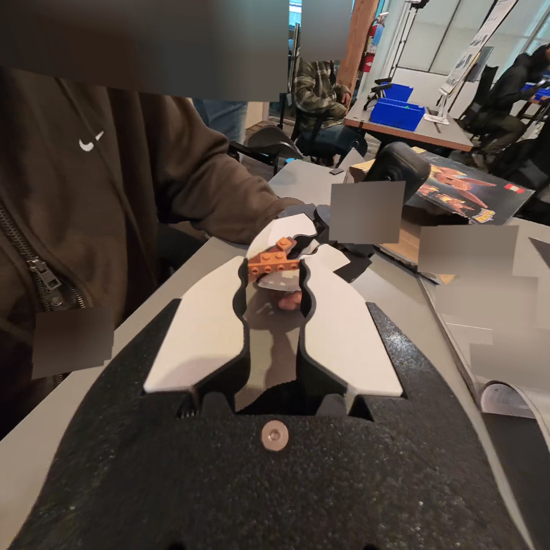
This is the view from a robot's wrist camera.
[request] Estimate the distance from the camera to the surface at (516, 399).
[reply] roughly 0.231 meters
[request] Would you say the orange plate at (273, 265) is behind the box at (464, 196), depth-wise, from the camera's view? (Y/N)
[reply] N
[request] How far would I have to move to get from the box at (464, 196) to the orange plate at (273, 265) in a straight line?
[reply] roughly 0.452 meters
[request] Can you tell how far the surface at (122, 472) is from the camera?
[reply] roughly 0.044 meters
